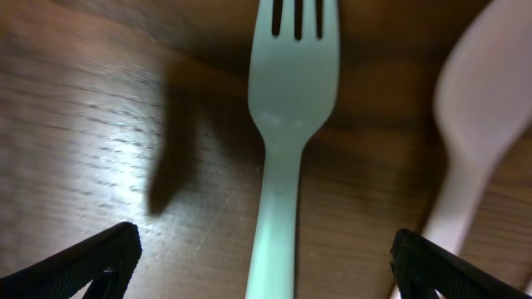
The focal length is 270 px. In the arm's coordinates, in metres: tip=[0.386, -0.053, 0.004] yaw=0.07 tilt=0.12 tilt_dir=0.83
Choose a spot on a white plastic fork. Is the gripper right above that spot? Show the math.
White plastic fork: pixel (294, 69)
Spot straight below the gripper: (260, 221)
Gap right in the image ≈ 0.011 m
Gap up in the image ≈ 0.059 m
Image right, in the arm's axes = (cos(yaw), sin(yaw)) = (cos(0.07), sin(0.07)) = (0.998, 0.070)
Image up, in the arm's axes = (-sin(yaw), cos(yaw)) = (-0.070, 0.998)
Move = gap right × image right + gap up × image up = 0.011 × (0.998, 0.070) + 0.059 × (-0.070, 0.998) = (0.007, 0.060) m
Target = tip + move = (0.386, -0.053) + (0.007, 0.060) = (0.393, 0.007) m
Length of the move = √(0.007² + 0.060²) = 0.060 m
Lined up (within 0.02 m)? 0.060 ≥ 0.02, so no
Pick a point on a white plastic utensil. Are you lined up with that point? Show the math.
White plastic utensil: pixel (483, 107)
Spot straight below the gripper: (260, 221)
Gap right in the image ≈ 0.079 m
Gap up in the image ≈ 0.047 m
Image right, in the arm's axes = (cos(yaw), sin(yaw)) = (cos(0.07), sin(0.07)) = (0.998, 0.070)
Image up, in the arm's axes = (-sin(yaw), cos(yaw)) = (-0.070, 0.998)
Move = gap right × image right + gap up × image up = 0.079 × (0.998, 0.070) + 0.047 × (-0.070, 0.998) = (0.076, 0.052) m
Target = tip + move = (0.386, -0.053) + (0.076, 0.052) = (0.462, -0.001) m
Length of the move = √(0.076² + 0.052²) = 0.092 m
Lined up (within 0.02 m)? 0.092 ≥ 0.02, so no
